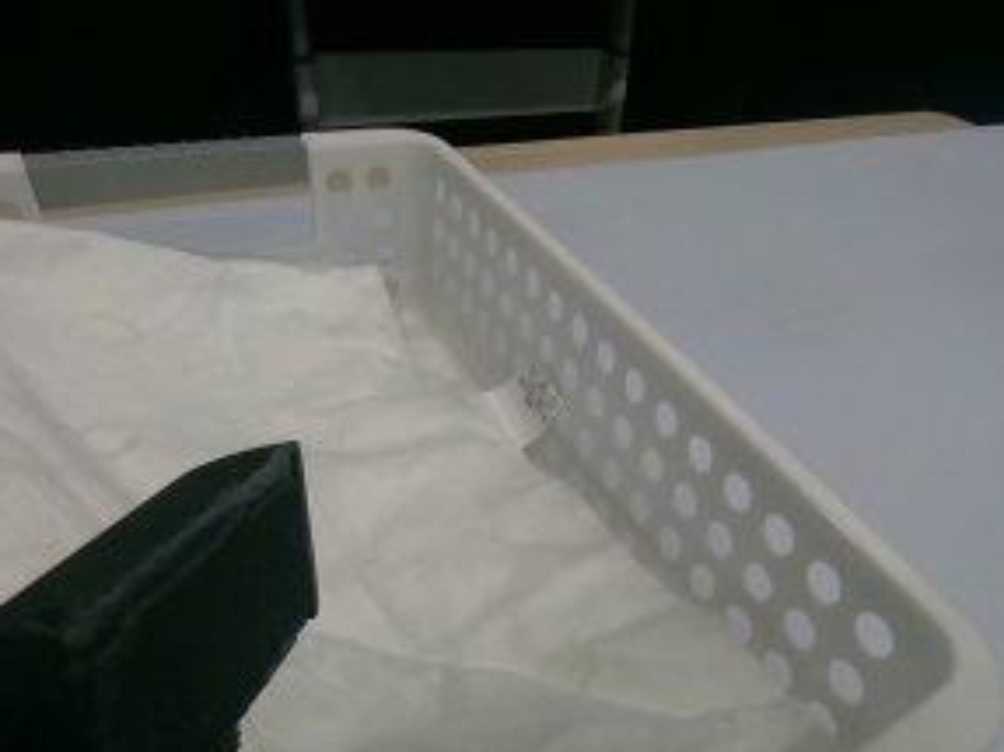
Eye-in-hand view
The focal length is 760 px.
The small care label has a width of 1.9 cm.
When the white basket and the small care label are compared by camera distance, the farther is the small care label.
